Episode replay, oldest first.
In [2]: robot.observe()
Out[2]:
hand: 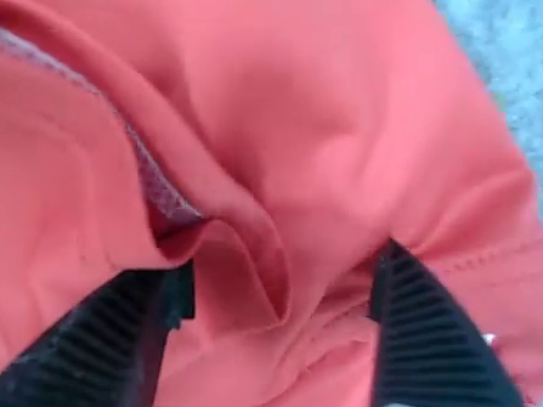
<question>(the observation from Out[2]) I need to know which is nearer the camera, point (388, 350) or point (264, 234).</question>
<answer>point (388, 350)</answer>
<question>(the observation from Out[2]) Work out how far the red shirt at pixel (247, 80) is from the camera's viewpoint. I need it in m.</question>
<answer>roughly 0.119 meters</answer>
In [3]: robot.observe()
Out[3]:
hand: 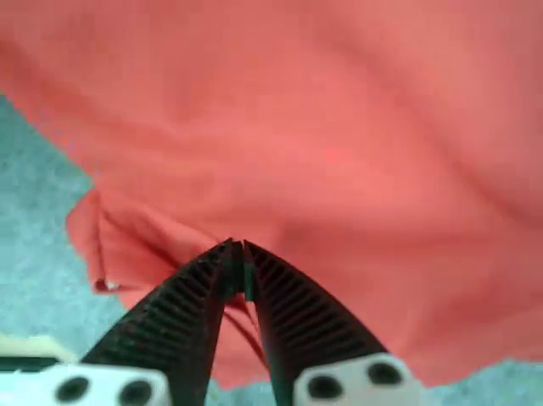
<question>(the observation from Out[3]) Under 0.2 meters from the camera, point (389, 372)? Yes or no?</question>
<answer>yes</answer>
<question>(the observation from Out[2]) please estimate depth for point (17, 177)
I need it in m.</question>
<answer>roughly 0.132 meters</answer>
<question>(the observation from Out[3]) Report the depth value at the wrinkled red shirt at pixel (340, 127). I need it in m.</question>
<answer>roughly 0.130 meters</answer>
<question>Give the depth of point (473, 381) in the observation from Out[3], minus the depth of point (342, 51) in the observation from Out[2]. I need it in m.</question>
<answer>0.076 meters</answer>
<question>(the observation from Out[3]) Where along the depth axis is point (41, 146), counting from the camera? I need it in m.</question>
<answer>roughly 0.146 meters</answer>
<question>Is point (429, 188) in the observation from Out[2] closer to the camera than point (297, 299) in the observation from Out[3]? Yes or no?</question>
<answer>no</answer>
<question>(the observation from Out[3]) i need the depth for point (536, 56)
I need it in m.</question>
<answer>roughly 0.113 meters</answer>
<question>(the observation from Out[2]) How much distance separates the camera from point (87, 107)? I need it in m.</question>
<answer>roughly 0.119 meters</answer>
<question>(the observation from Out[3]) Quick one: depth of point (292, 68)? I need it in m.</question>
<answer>roughly 0.122 meters</answer>
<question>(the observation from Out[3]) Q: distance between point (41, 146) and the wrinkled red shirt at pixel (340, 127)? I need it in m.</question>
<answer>roughly 0.111 meters</answer>
